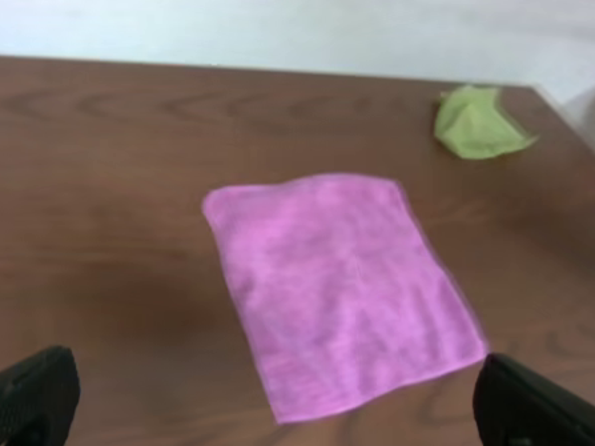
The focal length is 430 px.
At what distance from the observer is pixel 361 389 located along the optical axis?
43.8cm

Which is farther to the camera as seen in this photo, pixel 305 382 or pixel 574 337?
pixel 574 337

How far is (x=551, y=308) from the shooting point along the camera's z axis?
608 mm

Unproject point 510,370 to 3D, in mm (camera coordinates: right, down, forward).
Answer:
(41, 29, 86)

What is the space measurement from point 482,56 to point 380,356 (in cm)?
75.0

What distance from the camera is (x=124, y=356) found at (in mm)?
387

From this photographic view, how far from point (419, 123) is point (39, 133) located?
60.7 cm

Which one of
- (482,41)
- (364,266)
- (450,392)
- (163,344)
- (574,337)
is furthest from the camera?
(482,41)

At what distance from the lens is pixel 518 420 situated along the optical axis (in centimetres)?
8.2

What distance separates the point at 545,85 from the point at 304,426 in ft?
3.47

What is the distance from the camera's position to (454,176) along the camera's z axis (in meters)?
0.72

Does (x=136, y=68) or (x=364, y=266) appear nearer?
(x=364, y=266)

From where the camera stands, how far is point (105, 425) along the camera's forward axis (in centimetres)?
35.1

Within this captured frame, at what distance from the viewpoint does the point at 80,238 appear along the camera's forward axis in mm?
441

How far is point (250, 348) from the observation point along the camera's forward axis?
43.2cm

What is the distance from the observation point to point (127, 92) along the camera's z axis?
0.59 metres

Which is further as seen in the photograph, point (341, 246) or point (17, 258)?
point (341, 246)

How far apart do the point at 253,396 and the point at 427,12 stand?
2.400 feet

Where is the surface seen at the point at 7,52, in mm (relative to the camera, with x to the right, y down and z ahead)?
(-416, -244, 589)

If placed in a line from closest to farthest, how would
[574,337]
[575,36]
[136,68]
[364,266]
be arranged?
[364,266], [574,337], [136,68], [575,36]

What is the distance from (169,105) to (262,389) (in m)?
0.41

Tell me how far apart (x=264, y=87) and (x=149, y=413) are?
0.52 meters

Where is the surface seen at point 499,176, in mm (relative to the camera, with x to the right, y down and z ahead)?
(349, -81, 765)
